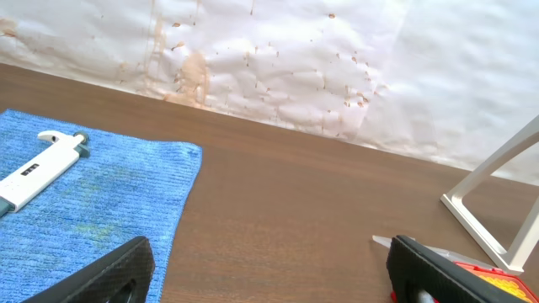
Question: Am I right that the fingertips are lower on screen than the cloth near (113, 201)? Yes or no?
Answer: Yes.

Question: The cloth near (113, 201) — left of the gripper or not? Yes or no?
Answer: Yes.

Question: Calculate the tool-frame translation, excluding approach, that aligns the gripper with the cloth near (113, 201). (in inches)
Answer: left: 7.3, down: 4.6

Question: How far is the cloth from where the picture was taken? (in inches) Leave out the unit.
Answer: 12.4

